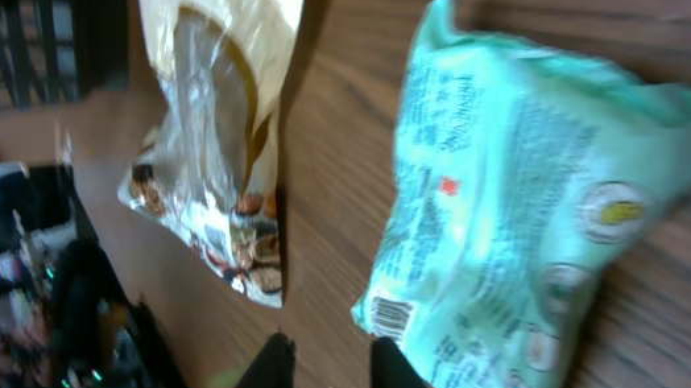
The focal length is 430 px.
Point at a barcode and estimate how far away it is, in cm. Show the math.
Location: (390, 312)
Endpoints: (373, 317), (409, 324)
Size in the image = √((409 - 373)² + (324 - 317)²) = 37 px
True size ≈ 1.3 cm
Depth = focal length × true size / size in the image = 430 × 1.3 / 37 = 15.1 cm
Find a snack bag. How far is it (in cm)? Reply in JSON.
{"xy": [551, 151], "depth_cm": 9.2}
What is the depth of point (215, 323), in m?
0.345
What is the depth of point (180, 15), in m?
0.192
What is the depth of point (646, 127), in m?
0.080
